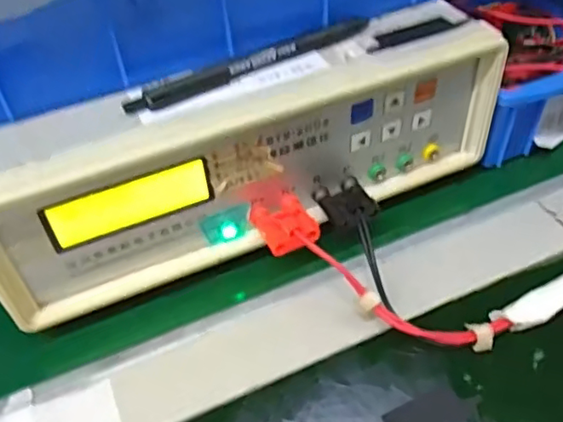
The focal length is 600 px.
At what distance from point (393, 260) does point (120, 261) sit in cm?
15.0

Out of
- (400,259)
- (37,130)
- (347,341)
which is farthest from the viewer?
(400,259)

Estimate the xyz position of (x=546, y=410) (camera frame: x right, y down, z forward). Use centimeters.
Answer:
(12.3, 9.3, 27.7)

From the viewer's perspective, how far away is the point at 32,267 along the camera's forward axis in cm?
29.1

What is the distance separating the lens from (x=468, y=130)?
358mm

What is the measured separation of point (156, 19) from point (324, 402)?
0.649ft

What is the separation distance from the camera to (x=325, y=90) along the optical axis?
0.965 feet

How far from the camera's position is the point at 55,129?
0.914 feet

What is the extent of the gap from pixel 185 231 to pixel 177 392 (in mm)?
82

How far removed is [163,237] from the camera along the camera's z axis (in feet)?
1.028

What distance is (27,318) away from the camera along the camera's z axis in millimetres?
299

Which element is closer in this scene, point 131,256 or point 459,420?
point 459,420

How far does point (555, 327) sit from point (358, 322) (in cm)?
9.9

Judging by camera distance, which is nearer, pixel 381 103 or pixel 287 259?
pixel 381 103

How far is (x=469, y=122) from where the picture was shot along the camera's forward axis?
1.160 ft

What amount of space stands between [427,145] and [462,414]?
15.4cm

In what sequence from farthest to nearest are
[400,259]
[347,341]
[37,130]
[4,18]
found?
[400,259] → [347,341] → [37,130] → [4,18]

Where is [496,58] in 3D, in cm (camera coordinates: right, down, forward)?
(11.5, -8.2, 32.0)

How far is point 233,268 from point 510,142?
191 millimetres

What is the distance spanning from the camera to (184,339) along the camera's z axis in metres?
0.316

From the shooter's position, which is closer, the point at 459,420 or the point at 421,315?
the point at 459,420

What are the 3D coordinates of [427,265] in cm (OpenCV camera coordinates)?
(8.3, 3.1, 33.8)

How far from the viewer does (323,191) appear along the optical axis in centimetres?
34.0
